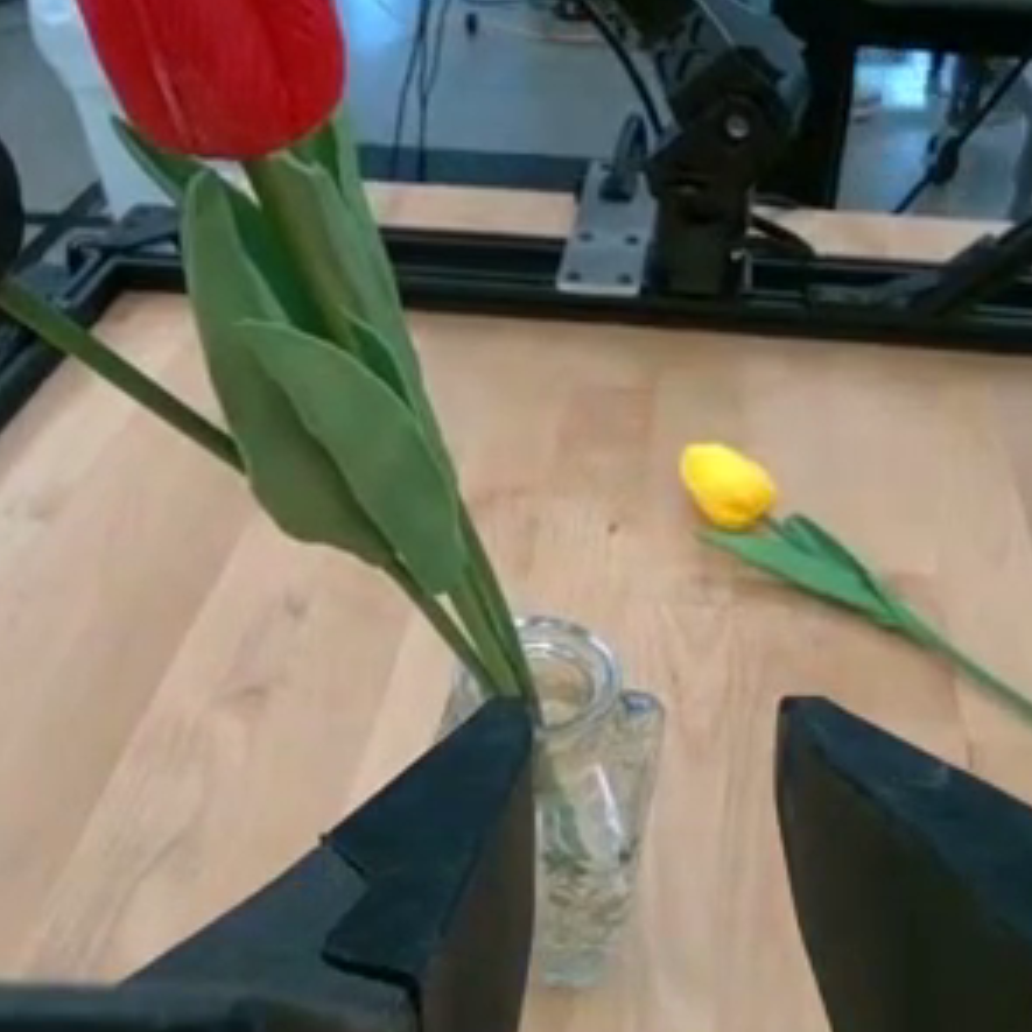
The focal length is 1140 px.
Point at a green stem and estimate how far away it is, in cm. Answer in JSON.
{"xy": [29, 309], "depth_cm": 17.3}
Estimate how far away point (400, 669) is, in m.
0.487
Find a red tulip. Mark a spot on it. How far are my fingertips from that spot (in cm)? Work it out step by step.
Where the fingertips would meet: pixel (660, 768), depth ≈ 11.0 cm
Red tulip: pixel (208, 5), depth ≈ 15.6 cm
Forward = object depth − fingertip depth = 15.6 − 11.0 = 4.6 cm
Right of the fingertips ≈ -5.8 cm
Down from the fingertips ≈ -9.8 cm
Straight-line distance = √(forward² + right² + down²) = √(4.6² + (-5.8)² + (-9.8)²) = 12.3 cm
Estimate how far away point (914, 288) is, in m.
0.678
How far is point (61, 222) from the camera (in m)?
2.733
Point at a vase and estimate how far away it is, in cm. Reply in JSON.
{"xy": [596, 746], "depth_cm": 31.1}
